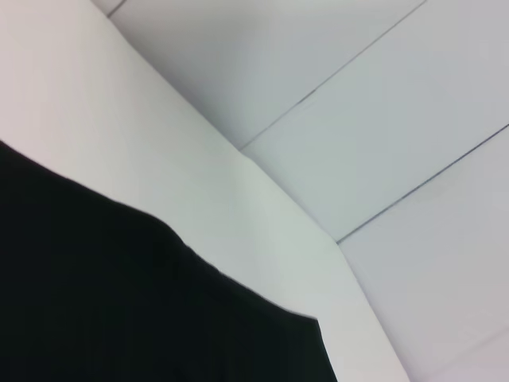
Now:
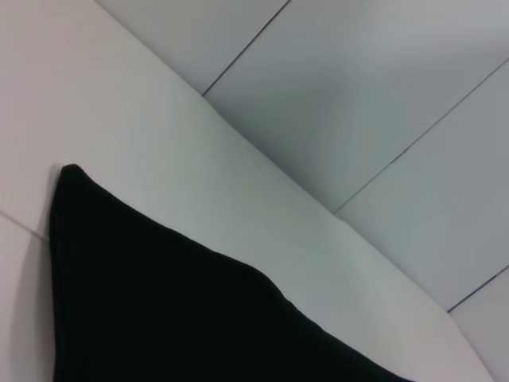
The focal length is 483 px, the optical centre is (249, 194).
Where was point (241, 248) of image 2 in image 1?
[143, 195]
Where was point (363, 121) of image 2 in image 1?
[274, 60]
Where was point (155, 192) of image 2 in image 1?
[50, 137]
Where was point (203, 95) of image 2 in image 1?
[108, 15]
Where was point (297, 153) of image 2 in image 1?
[207, 88]
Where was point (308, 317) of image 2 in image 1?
[205, 261]
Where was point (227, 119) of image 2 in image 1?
[134, 45]
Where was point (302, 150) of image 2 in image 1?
[212, 84]
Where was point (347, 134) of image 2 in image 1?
[258, 72]
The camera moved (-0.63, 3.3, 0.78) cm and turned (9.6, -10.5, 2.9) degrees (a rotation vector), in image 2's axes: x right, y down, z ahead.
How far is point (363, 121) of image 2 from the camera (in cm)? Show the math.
Match in image 1: (274, 60)
Lens distortion: small
With the camera's turn undone = (274, 60) rotated by (-9.6, 10.5, -2.9) degrees = (358, 139)
Parallax in y = 139 - 121 = 18 px
Pixels from centre = 139 - 194 = -55 px
Depth = (focal length * move down - pixels from centre * move ahead) / parallax = (483 * 3.3 - (-55) * 0.78) / 18 = (1593.9 - (-42.9)) / 18 = 1636.8 / 18 = 90.9 cm
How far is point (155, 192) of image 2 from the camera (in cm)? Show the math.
Match in image 1: (50, 137)
Lens distortion: small
With the camera's turn undone = (50, 137) rotated by (-9.6, 10.5, -2.9) degrees = (148, 227)
Parallax in y = 227 - 192 = 35 px
Pixels from centre = 227 - 194 = 33 px
Depth = (focal length * move down - pixels from centre * move ahead) / parallax = (483 * 3.3 - 33 * 0.78) / 35 = (1593.9 - 25.74) / 35 = 1568.16 / 35 = 44.8 cm
